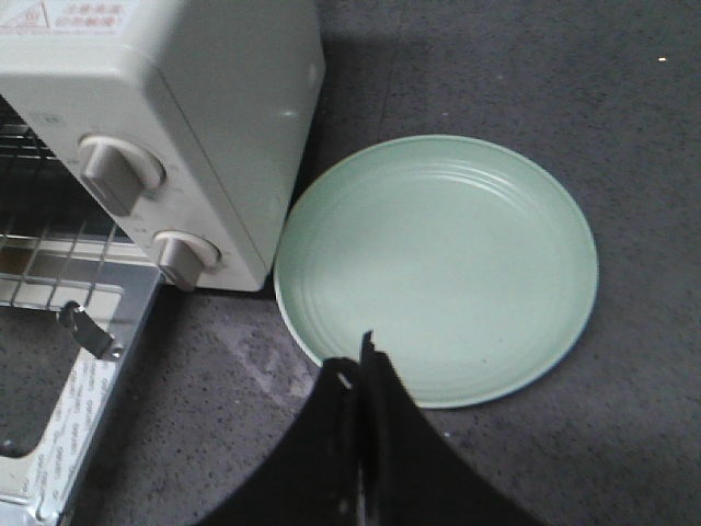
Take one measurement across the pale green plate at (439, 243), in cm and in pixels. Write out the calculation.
Real span ~ 19.1 cm
Opposite edges: (294, 208), (584, 326)
Apparent span = sqrt((584 - 294)**2 + (326 - 208)**2) = 313 px
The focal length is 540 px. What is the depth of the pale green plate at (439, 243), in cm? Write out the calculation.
Depth = focal length * real span / apparent span = 540 * 19.1 / 313 = 33.0 cm
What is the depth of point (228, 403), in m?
0.329
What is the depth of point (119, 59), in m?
0.188
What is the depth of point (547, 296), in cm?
33.2
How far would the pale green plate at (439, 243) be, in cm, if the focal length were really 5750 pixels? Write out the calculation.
Depth = focal length * real span / apparent span = 5750 * 19.1 / 313 = 350.9 cm
